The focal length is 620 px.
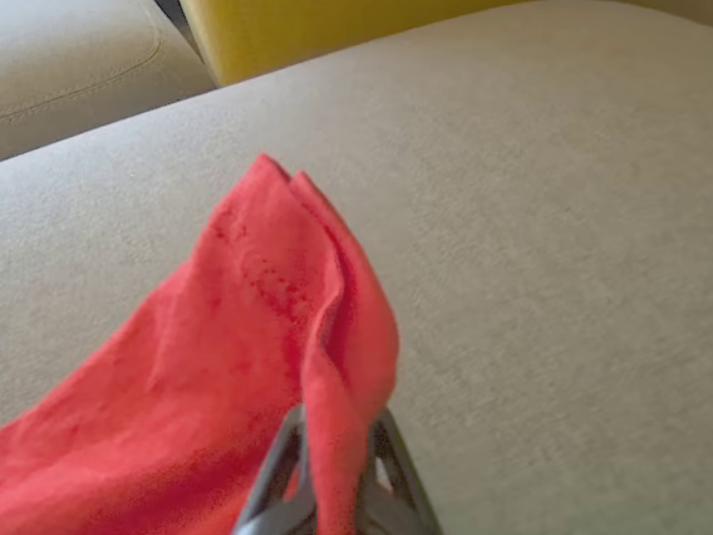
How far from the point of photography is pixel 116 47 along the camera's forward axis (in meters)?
0.591

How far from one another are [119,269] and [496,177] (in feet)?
0.497

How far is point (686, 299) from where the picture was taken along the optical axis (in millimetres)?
196

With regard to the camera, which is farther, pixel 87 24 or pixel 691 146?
pixel 87 24

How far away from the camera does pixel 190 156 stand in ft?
1.009

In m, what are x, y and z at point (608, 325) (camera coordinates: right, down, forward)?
(0.076, 0.018, 0.190)

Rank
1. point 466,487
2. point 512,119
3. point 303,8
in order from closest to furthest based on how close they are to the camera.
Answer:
point 466,487 → point 512,119 → point 303,8

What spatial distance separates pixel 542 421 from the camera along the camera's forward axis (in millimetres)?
167

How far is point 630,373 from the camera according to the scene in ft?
0.578

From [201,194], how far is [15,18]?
0.517m

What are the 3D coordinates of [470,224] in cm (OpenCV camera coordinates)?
(4.1, -1.5, 23.4)

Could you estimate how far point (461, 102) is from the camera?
1.030ft

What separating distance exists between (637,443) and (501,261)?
78 mm

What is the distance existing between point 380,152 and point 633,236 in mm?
112

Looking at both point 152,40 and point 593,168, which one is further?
point 152,40

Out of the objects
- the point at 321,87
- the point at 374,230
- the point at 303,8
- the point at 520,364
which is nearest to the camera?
the point at 520,364

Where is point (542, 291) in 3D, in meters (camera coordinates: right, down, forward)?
(0.060, 0.008, 0.203)

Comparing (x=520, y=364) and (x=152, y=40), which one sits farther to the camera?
(x=152, y=40)

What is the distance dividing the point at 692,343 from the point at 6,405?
0.691 feet

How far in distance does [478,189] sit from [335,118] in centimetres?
9.7

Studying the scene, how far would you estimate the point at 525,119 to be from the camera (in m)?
0.292

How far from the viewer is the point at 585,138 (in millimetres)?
274

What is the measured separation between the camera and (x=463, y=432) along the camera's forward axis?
0.166 metres
